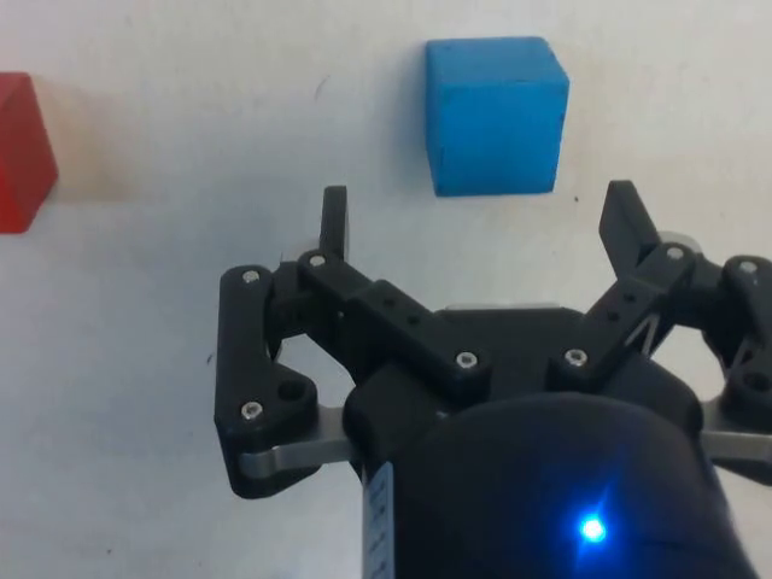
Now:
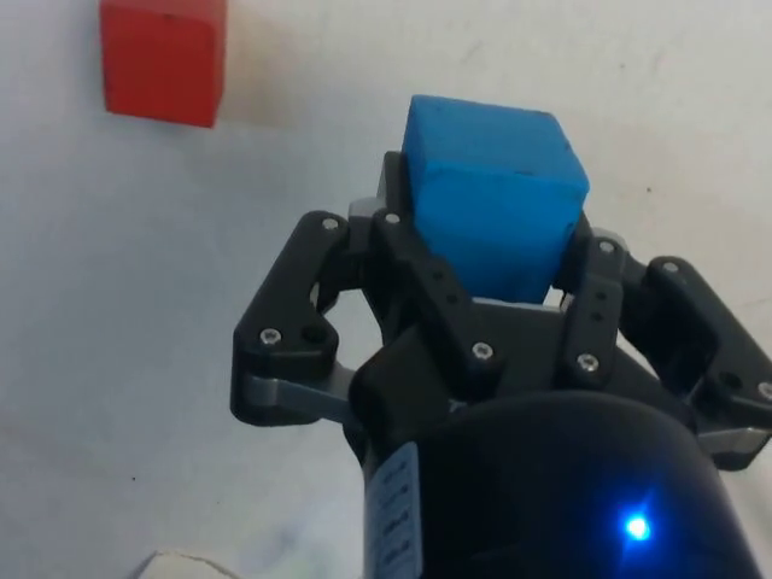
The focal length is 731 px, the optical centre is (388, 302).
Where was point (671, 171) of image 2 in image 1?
[595, 178]
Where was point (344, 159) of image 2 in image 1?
[213, 219]
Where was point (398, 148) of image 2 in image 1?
[269, 200]
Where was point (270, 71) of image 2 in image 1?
[101, 142]
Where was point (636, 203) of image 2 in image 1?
[562, 217]
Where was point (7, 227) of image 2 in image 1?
out of view
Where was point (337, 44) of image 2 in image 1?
[164, 101]
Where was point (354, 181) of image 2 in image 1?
[231, 240]
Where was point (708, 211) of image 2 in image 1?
[653, 214]
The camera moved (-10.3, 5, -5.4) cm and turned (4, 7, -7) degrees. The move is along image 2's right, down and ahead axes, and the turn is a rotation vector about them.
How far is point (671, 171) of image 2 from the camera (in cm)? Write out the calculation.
Match in image 1: (595, 178)
Lens distortion: small
With the camera's turn undone = (595, 178) rotated by (-4, -7, 7) degrees = (510, 252)
Parallax in x = 510 − 671 = -161 px
Pixels from centre = 510 − 388 = 122 px
Depth = (focal length × move right − pixels from centre × move ahead) / parallax = (731 × (-10.3) − 122 × (-5.4)) / (-161) = (-7529.3 − (-658.8)) / (-161) = -6870.5 / (-161) = 42.7 cm
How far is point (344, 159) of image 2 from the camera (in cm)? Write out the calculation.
Match in image 1: (213, 219)
Lens distortion: small
With the camera's turn undone = (213, 219) rotated by (-4, -7, 7) degrees = (126, 241)
Parallax in x = 126 − 344 = -218 px
Pixels from centre = 126 − 388 = -262 px
Depth = (focal length × move right − pixels from centre × move ahead) / parallax = (731 × (-10.3) − (-262) × (-5.4)) / (-218) = (-7529.3 − 1414.8) / (-218) = -8944.1 / (-218) = 41.0 cm
